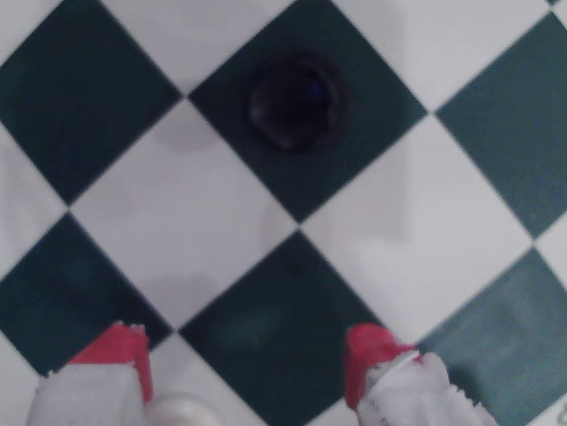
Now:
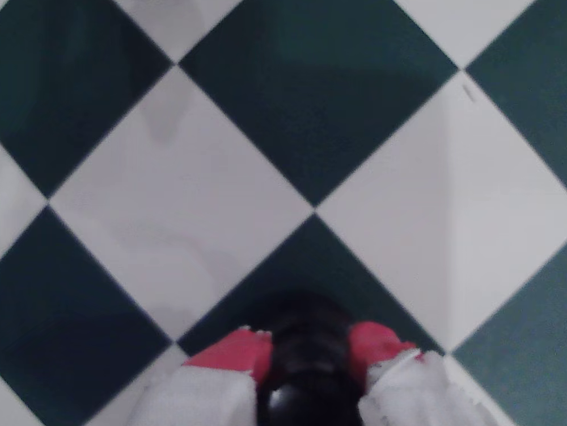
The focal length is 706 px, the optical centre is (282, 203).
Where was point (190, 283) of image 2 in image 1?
[203, 42]
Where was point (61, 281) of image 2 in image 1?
[87, 46]
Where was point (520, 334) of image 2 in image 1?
[495, 102]
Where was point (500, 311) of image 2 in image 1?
[476, 79]
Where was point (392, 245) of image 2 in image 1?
[381, 14]
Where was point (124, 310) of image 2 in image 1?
[142, 69]
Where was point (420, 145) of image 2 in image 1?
out of view
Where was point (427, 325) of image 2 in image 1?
[412, 86]
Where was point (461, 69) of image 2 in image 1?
out of view
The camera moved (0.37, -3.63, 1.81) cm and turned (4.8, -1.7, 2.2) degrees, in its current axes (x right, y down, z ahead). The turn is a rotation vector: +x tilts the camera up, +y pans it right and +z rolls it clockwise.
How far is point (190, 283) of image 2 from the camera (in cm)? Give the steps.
Same point in image 1: (203, 42)
Lens distortion: small
Without the rotation = (203, 42) rotated by (-4.8, 1.7, -2.2) degrees = (220, 106)
Parallax in y = 106 − 283 = -177 px
Pixels from centre = 106 − 203 = -97 px
Depth = (focal length × move down − pixels from centre × move ahead) ÷ parallax = (706 × (-3.63) − (-97) × 1.81) ÷ (-177) = (-2562.78 − (-175.57)) ÷ (-177) = -2387.21 ÷ (-177) = 13.5 cm
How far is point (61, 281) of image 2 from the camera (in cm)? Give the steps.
Same point in image 1: (87, 46)
Lens distortion: too large to triangulate
Depth by eye ≈ 13.3 cm
